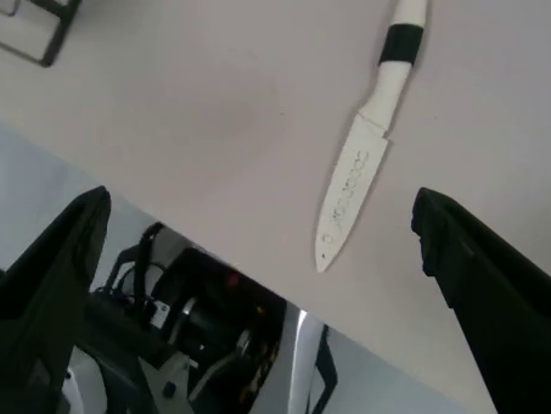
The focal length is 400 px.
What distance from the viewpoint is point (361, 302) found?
281mm

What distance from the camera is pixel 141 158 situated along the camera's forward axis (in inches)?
12.07

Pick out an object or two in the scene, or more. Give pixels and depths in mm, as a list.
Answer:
- knife (369, 155): 270 mm

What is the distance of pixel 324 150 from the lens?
0.920 feet

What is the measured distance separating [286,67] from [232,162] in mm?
77

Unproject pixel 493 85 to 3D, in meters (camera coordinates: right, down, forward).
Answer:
(0.135, -0.076, 0.262)

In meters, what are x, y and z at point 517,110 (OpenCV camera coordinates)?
(0.149, -0.060, 0.260)

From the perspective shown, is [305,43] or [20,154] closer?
[305,43]

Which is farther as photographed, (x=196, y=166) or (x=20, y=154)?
(x=20, y=154)

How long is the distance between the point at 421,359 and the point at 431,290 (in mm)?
48

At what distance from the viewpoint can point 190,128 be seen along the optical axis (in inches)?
11.74

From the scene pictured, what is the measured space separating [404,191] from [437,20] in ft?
0.367

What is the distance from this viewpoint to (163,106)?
302 mm

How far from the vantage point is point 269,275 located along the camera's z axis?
0.291m

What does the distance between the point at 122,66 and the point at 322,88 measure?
0.525 ft

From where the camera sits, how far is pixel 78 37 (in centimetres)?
31.4

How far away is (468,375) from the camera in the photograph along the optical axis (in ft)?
0.887
